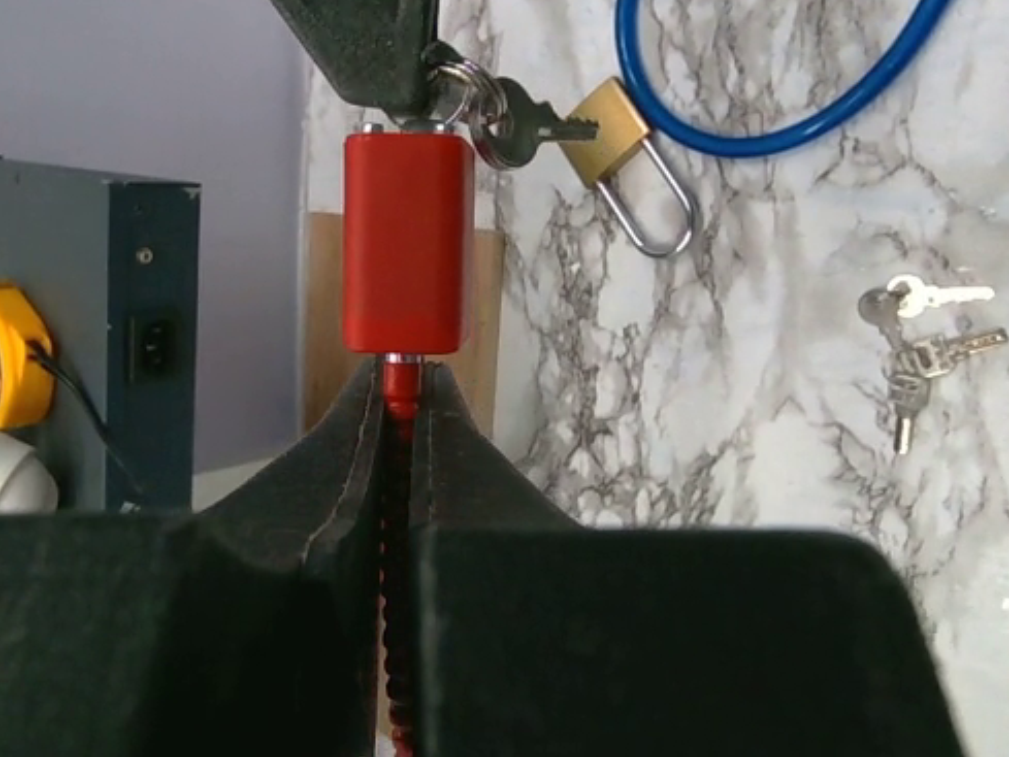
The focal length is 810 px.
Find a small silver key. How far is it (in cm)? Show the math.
Location: (906, 388)
Opposite edges: (908, 372), (908, 450)
Size in the image = 450 - 372 = 78 px
Physical size ≈ 4.0 cm
Distance = focal length × physical size / size in the image = 810 × 4.0 / 78 = 41.5 cm
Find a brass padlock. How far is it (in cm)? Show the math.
Location: (595, 157)
Opposite edges: (582, 101), (675, 252)
Size in the image = √((675 - 582)² + (252 - 101)²) = 177 px
Physical size ≈ 11.1 cm
Distance = focal length × physical size / size in the image = 810 × 11.1 / 177 = 50.8 cm
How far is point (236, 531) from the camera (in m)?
0.073
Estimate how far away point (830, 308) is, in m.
0.425
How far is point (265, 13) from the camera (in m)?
0.722
